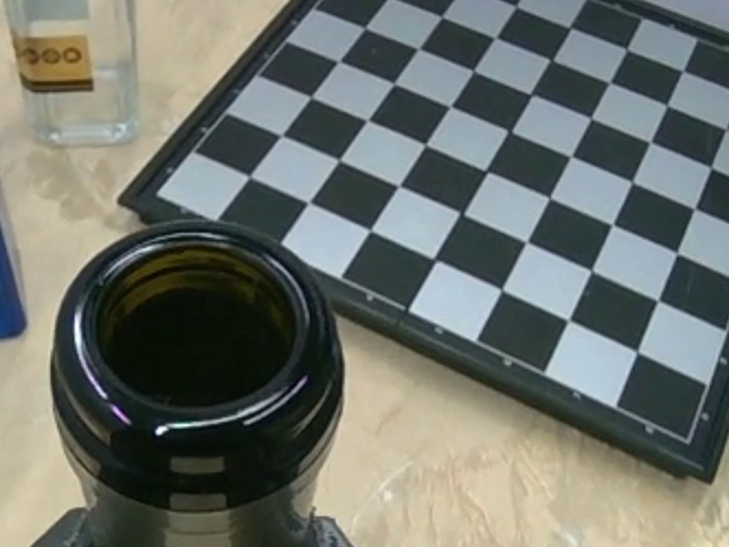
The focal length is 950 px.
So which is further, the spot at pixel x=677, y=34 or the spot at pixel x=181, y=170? spot at pixel x=677, y=34
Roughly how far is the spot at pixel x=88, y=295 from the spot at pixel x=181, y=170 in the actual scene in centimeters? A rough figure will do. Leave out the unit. 42
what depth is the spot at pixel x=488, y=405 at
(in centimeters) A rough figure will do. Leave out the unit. 46
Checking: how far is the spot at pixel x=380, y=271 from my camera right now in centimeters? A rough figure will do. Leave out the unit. 48
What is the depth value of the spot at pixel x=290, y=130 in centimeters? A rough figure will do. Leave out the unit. 53
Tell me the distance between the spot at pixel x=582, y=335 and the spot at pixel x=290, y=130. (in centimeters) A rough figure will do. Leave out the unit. 19
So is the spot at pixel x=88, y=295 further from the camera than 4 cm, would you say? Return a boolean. true
